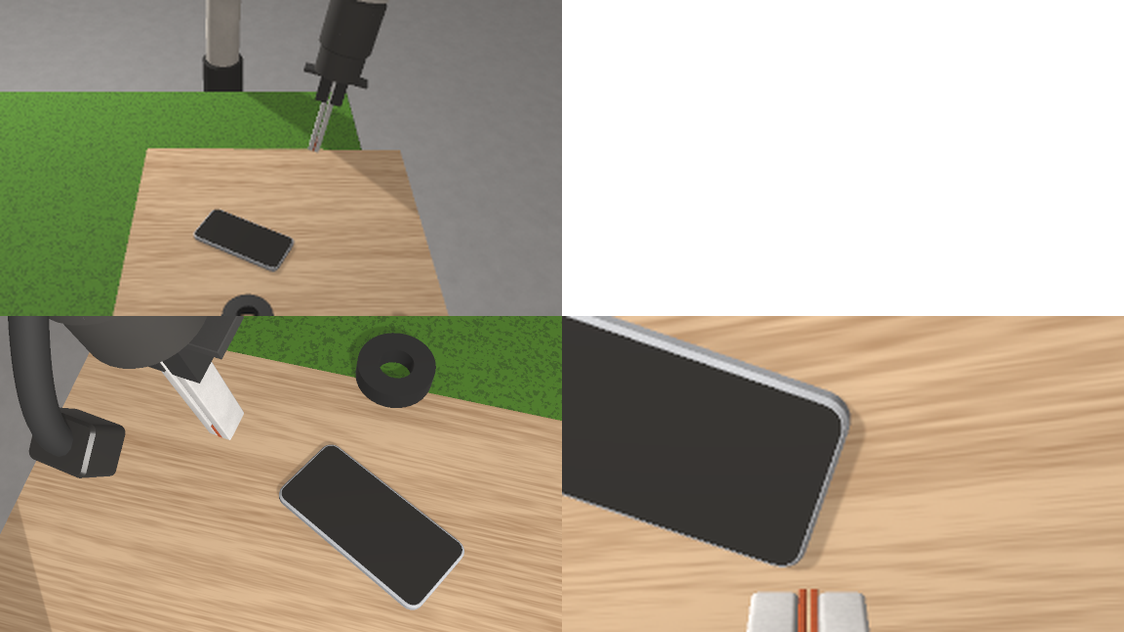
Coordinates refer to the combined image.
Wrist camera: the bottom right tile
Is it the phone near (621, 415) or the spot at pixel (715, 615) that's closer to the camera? phone near (621, 415)
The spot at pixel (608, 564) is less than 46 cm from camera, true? yes
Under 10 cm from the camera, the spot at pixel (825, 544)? no
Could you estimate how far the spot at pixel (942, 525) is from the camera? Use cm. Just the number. 29.6
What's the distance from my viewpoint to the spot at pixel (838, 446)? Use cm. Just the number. 27.7
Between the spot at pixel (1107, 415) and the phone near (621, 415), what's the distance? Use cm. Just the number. 16.0
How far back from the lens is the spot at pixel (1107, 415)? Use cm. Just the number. 26.9
